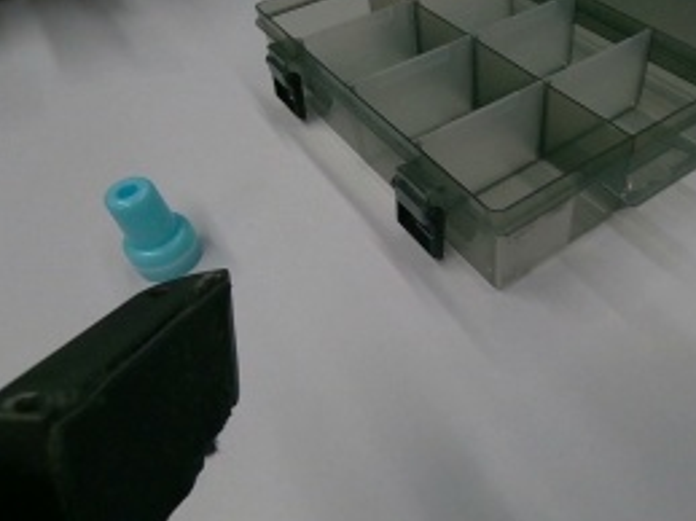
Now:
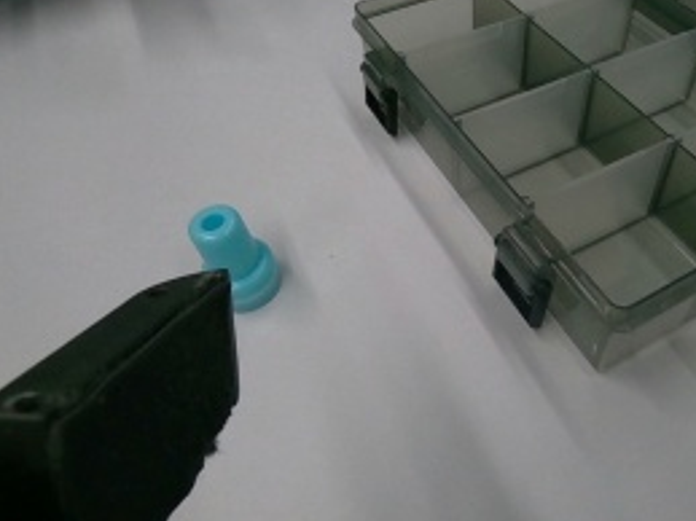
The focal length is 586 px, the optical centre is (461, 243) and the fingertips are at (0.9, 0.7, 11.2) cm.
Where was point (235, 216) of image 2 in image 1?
[149, 185]
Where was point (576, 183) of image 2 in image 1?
[456, 124]
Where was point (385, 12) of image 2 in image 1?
[287, 10]
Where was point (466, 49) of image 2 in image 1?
[360, 32]
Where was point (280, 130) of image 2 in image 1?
[197, 126]
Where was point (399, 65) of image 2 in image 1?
[298, 50]
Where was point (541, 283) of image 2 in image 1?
[433, 210]
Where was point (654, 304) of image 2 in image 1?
[528, 210]
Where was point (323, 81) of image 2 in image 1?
[237, 83]
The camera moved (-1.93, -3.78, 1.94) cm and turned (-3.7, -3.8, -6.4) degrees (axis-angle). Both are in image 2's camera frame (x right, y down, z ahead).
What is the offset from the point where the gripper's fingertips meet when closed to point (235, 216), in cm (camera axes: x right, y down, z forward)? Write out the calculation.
In image 1: (149, 185)
Lens distortion: small
With the camera's turn undone = (149, 185) rotated by (3.7, 3.8, 6.4) degrees = (205, 117)
Shift in y = 117 − 216 = -99 px
Pixels from centre = 117 − 243 = -126 px
Depth = (focal length × move down − pixels from centre × move ahead) ÷ shift = (586 × (-3.78) − (-126) × 1.94) ÷ (-99) = (-2215.08 − (-244.44)) ÷ (-99) = -1970.64 ÷ (-99) = 19.9 cm
Right of the camera = (x − centre x) × depth ÷ focal length = (235 − 461) × 19.9 ÷ 586 = -7.7 cm
Down from the camera = (y − centre y) × depth ÷ focal length = (216 − 243) × 19.9 ÷ 586 = -0.9 cm
Offset = (right, down, depth) − fingertips = (-7.7, -0.9, 19.9) − (0.9, 0.7, 11.2) = (-8.6, -1.6, 8.7) cm
Between the fingers? no
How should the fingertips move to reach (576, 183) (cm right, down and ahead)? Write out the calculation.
In image 1: (456, 124)
Lens distortion: small
With the camera's turn undone = (456, 124) rotated by (3.7, 3.8, 6.4) degrees = (511, 86)
Shift in y = 86 − 183 = -97 px
Pixels from centre = 86 − 243 = -157 px
Depth = (focal length × move down − pixels from centre × move ahead) ÷ shift = (586 × (-3.78) − (-157) × 1.94) ÷ (-97) = (-2215.08 − (-304.58)) ÷ (-97) = -1910.5 ÷ (-97) = 19.7 cm
Right of the camera = (x − centre x) × depth ÷ focal length = (576 − 461) × 19.7 ÷ 586 = 3.9 cm
Down from the camera = (y − centre y) × depth ÷ focal length = (183 − 243) × 19.7 ÷ 586 = -2.0 cm
Offset = (right, down, depth) − fingertips = (3.9, -2.0, 19.7) − (0.9, 0.7, 11.2) = (3.0, -2.7, 8.5) cm
Between the fingers? no
